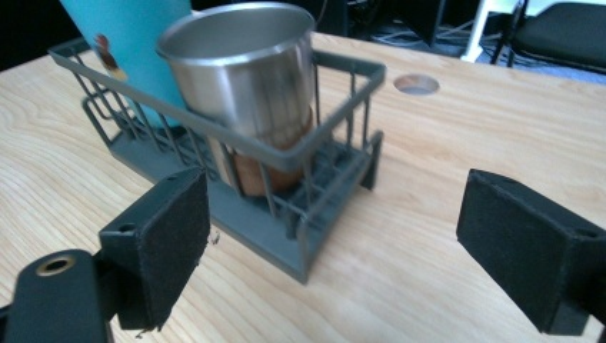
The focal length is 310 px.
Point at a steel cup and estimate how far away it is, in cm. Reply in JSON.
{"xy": [246, 86], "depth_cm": 13.3}
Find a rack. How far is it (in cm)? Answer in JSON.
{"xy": [286, 235], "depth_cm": 19.5}
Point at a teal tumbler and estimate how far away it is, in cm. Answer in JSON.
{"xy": [122, 36], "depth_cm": 18.8}
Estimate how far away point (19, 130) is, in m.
0.349
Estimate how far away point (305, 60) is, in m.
0.144
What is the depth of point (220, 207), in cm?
22.2
